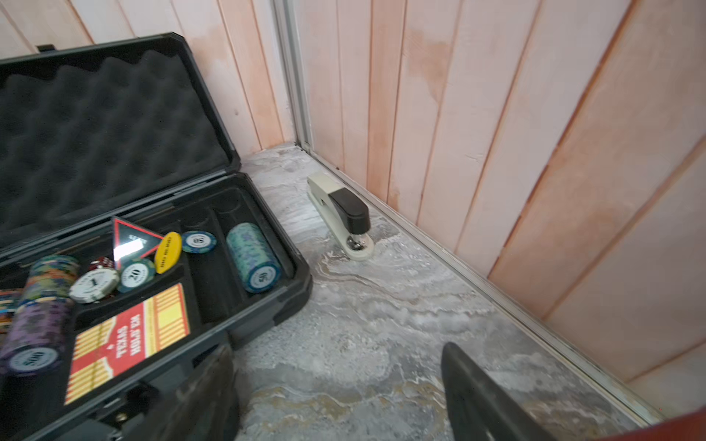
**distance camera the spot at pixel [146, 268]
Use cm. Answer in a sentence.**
The spot at pixel [146, 268] appears at a camera distance of 29.6cm.

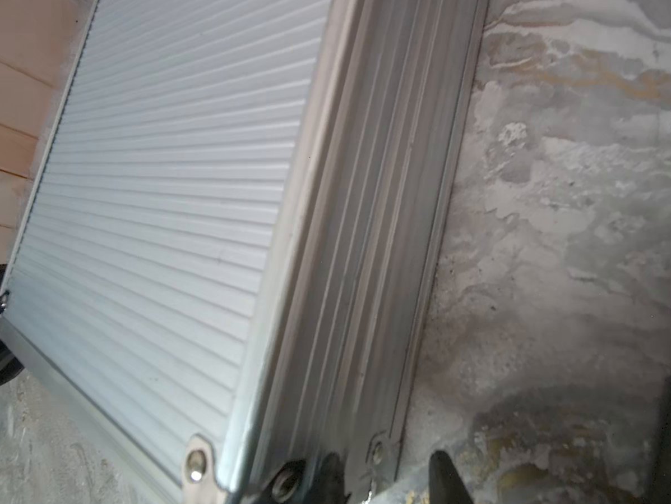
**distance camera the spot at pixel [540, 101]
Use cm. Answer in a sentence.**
The spot at pixel [540, 101] appears at a camera distance of 11.7cm.

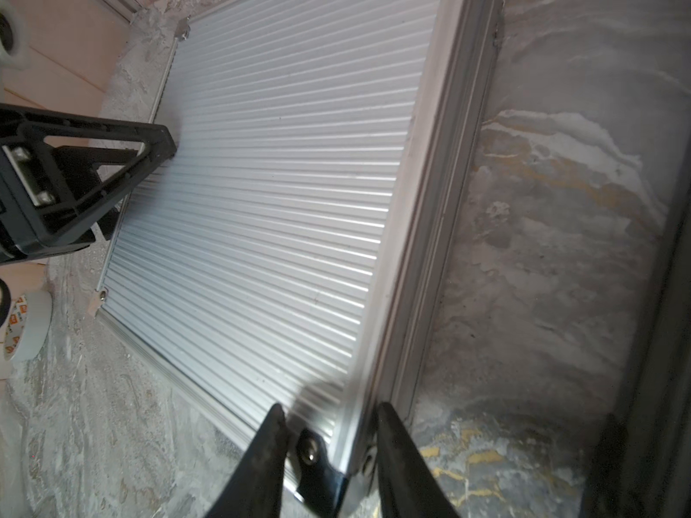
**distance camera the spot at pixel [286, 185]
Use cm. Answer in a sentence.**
The spot at pixel [286, 185] appears at a camera distance of 11.9cm.

